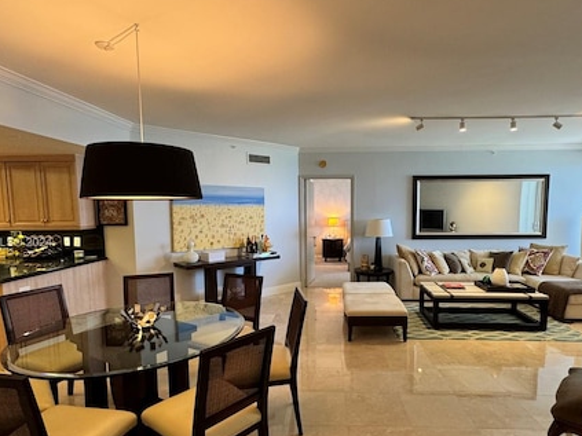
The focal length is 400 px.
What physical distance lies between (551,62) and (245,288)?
2.97 m

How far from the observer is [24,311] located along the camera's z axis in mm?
2781

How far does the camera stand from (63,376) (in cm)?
195

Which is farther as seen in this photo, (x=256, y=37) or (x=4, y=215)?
(x=4, y=215)

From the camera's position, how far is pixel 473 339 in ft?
13.9

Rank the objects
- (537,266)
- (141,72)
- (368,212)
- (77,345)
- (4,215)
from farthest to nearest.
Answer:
(368,212) > (537,266) > (4,215) > (141,72) > (77,345)

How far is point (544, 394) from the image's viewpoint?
2919 millimetres

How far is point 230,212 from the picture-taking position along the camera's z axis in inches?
235

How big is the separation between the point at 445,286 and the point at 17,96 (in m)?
4.84

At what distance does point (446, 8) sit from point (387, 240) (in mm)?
5188

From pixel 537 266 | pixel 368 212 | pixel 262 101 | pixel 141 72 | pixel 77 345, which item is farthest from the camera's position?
pixel 368 212

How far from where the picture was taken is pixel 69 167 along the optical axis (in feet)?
15.5

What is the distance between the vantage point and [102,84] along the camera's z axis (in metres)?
3.43

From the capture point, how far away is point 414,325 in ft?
15.7

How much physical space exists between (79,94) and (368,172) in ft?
14.9

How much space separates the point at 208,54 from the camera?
2762 millimetres

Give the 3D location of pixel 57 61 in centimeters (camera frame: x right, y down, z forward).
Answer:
(-157, -105, 290)

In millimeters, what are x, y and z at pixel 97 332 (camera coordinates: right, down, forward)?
(-1225, 736, 2588)

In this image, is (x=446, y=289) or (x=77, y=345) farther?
(x=446, y=289)

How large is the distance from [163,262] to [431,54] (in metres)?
4.07

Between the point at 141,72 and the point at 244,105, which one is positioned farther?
the point at 244,105

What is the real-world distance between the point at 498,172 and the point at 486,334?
3422 mm

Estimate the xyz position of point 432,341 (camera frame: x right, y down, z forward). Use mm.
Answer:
(1556, 1359, 4183)
